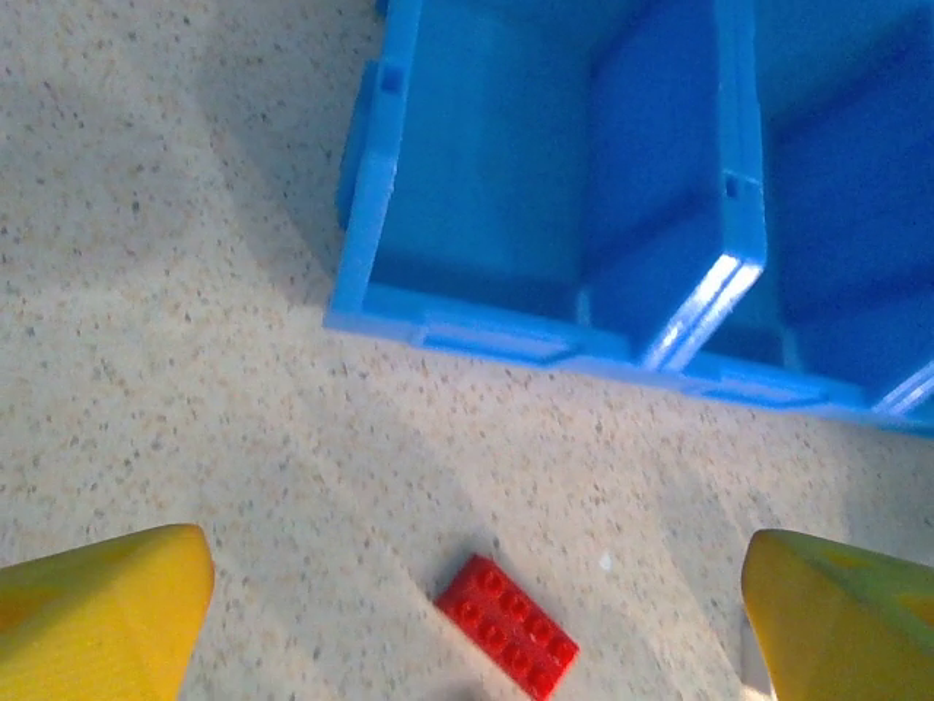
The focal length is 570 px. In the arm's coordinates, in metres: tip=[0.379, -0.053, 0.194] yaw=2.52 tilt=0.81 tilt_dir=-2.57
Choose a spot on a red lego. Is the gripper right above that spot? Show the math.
Red lego: pixel (485, 602)
Where the gripper would land: (332, 522)
Offset right in the image ≈ 0.067 m
Offset up in the image ≈ -0.033 m
Image right, in the arm's axes = (cos(yaw), sin(yaw)) = (cos(2.52), sin(2.52)) = (-0.813, 0.582)
Image up, in the arm's axes = (-sin(yaw), cos(yaw)) = (-0.582, -0.813)
Move = offset right × image right + offset up × image up = 0.067 × (-0.813, 0.582) + (-0.033) × (-0.582, -0.813) = (-0.035, 0.066) m
Goal = tip + move = (0.379, -0.053) + (-0.035, 0.066) = (0.344, 0.013) m
Length of the move = √((-0.035)² + 0.066²) = 0.075 m
Lined up (within 0.02 m)? 0.075 ≥ 0.02, so no
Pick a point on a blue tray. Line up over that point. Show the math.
Blue tray: pixel (669, 193)
Where the gripper would land: (332, 522)
Offset right in the image ≈ 0.135 m
Offset up in the image ≈ 0.151 m
Image right, in the arm's axes = (cos(yaw), sin(yaw)) = (cos(2.52), sin(2.52)) = (-0.813, 0.582)
Image up, in the arm's axes = (-sin(yaw), cos(yaw)) = (-0.582, -0.813)
Move = offset right × image right + offset up × image up = 0.135 × (-0.813, 0.582) + 0.151 × (-0.582, -0.813) = (-0.198, -0.044) m
Goal = tip + move = (0.379, -0.053) + (-0.198, -0.044) = (0.181, -0.097) m
Length of the move = √((-0.198)² + (-0.044)²) = 0.203 m
Lined up before moving (within 0.02 m)? 0.203 ≥ 0.02, so no
